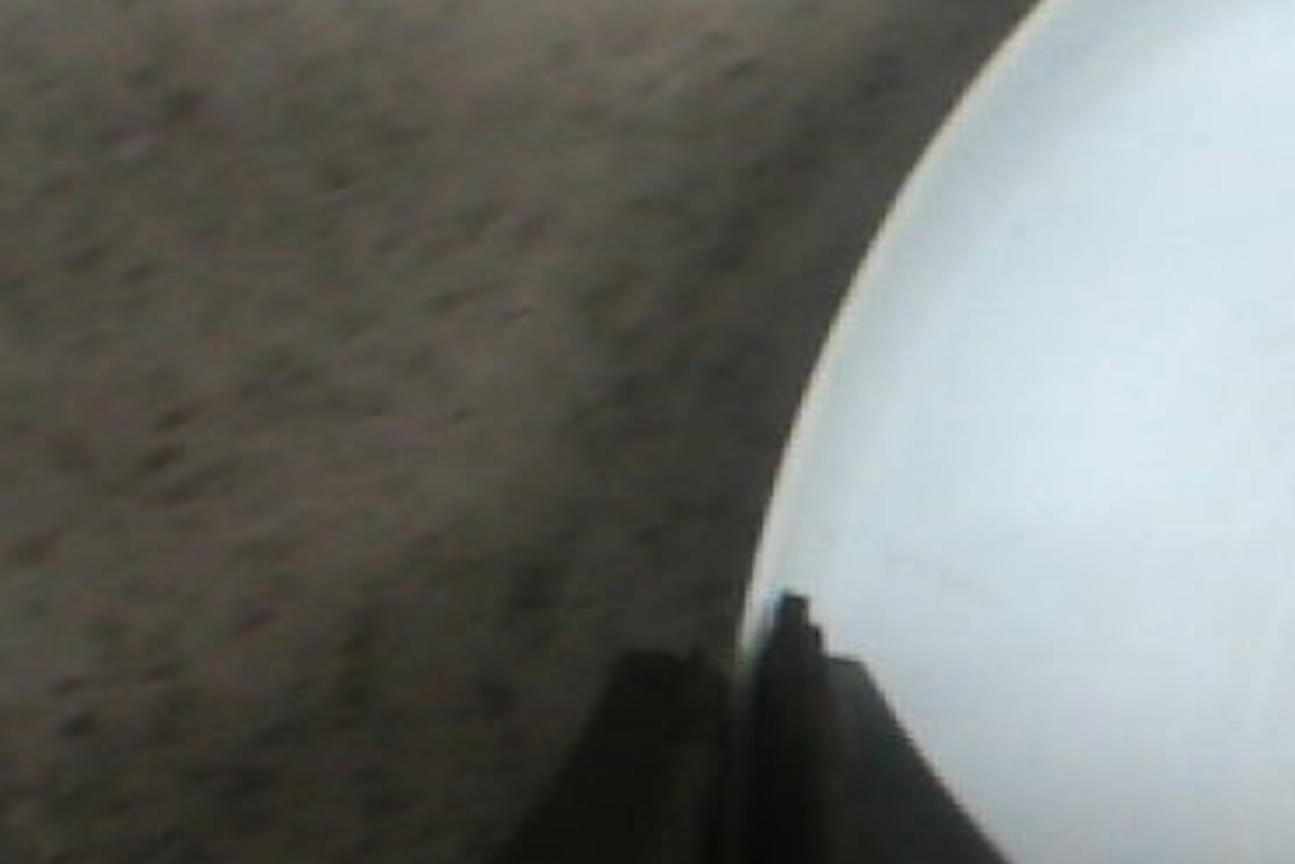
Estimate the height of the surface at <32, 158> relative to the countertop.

0.0 centimeters.

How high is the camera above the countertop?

16.5 centimeters.

